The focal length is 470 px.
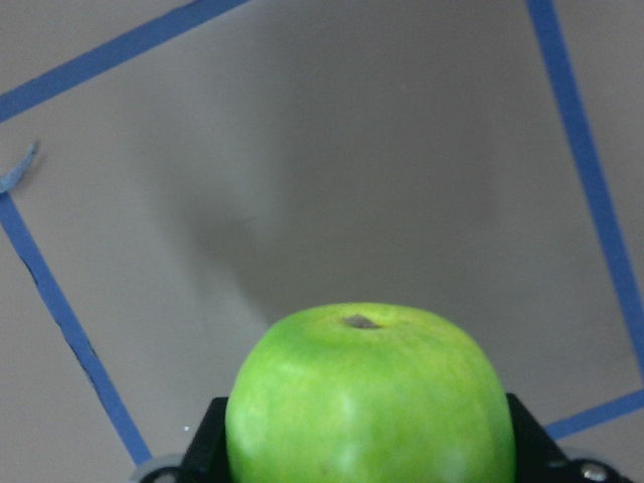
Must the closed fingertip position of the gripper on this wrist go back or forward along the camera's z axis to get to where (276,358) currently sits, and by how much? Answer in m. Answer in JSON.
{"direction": "back", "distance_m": 0.019}

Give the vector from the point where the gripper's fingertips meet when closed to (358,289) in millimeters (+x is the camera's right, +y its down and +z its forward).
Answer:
(3, -36, 56)

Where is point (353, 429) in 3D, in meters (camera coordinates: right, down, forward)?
(0.008, 0.048, 0.121)

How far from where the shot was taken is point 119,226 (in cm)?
20.6

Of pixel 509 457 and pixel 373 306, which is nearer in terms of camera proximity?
pixel 509 457

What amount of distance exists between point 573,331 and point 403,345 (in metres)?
0.127

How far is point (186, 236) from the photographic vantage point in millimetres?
208

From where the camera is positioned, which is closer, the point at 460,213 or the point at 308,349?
the point at 308,349

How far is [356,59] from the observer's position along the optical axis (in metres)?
0.198

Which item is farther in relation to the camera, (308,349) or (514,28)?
(514,28)

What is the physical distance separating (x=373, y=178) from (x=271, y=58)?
6.7 centimetres

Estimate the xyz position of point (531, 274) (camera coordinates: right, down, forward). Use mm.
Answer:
(97, 14, 217)

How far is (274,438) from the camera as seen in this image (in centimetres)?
12.5

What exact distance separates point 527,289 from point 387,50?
0.412ft

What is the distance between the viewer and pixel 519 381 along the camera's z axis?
226 mm

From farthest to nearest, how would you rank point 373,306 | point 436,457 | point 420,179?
point 420,179, point 373,306, point 436,457

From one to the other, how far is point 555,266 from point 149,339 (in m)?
0.192

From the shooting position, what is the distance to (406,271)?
0.216 metres

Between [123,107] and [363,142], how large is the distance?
103 millimetres

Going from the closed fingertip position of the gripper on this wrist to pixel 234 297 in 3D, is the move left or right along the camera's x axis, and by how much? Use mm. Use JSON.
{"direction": "left", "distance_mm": 54}

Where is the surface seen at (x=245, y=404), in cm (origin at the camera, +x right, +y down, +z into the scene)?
(-2.3, 4.6, 13.5)

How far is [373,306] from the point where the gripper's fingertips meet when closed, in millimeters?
41

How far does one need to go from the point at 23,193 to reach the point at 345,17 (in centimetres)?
15.8

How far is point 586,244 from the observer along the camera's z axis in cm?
21.5

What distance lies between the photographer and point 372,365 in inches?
5.19

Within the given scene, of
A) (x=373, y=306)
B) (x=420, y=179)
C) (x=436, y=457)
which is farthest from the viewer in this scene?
(x=420, y=179)

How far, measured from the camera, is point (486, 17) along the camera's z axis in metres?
0.196
